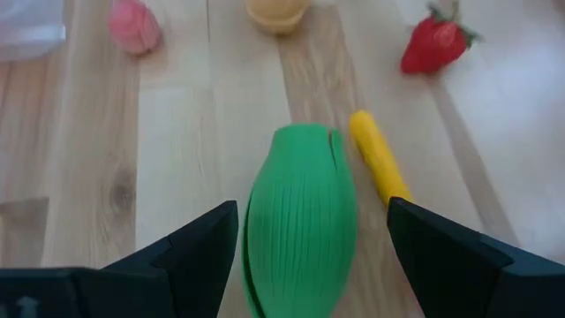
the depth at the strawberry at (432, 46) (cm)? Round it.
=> 16 centimeters
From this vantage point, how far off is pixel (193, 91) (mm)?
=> 172 millimeters
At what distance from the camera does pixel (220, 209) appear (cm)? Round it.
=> 10 centimeters
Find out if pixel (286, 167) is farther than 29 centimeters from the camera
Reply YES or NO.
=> NO
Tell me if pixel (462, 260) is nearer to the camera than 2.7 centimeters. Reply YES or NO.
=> NO
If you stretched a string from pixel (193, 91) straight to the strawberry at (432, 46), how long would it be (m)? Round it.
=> 0.14 meters
